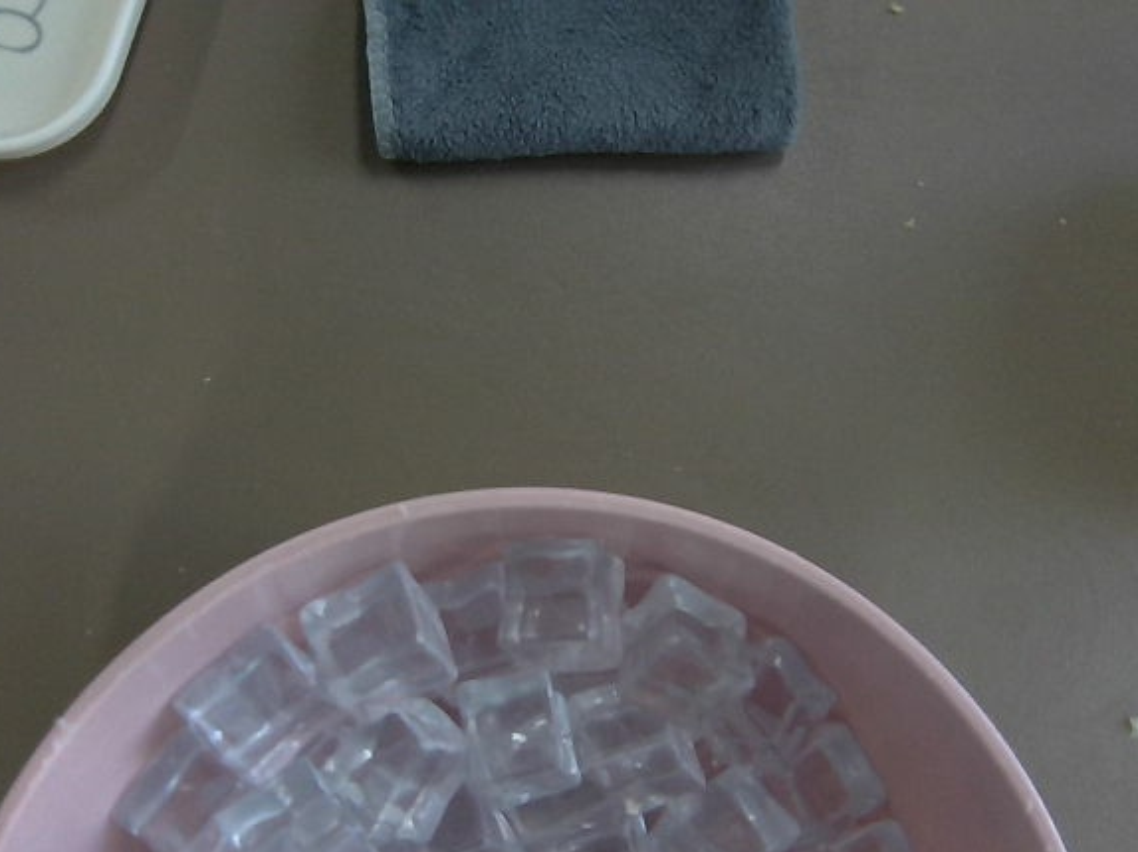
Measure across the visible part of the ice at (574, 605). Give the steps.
Real size ≈ 2.4 cm
Edge pixels: (507, 603), (622, 607)
Size in pixels = √((622 − 507)² + (607 − 603)²) = 115 px
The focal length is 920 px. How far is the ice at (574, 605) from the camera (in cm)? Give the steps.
Distance = focal length × real size ÷ size in pixels = 920 × 2.4 ÷ 115 = 19.2 cm
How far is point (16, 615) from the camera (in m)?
0.252
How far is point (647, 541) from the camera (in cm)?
17.7
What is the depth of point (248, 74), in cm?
27.0
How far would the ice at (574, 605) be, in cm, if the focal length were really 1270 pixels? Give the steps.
Distance = focal length × real size ÷ size in pixels = 1270 × 2.4 ÷ 115 = 26.5 cm
